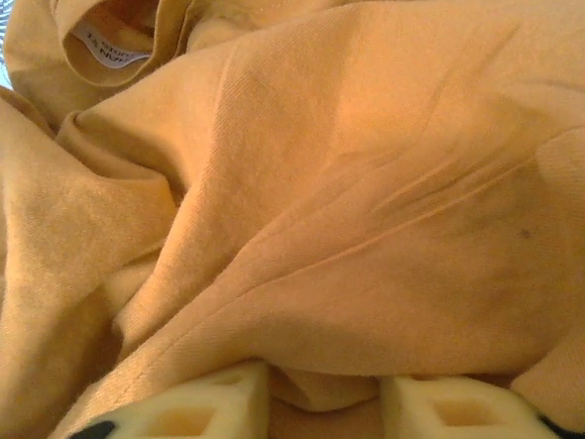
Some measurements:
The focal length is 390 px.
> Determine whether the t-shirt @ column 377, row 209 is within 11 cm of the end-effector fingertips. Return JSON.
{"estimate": true}
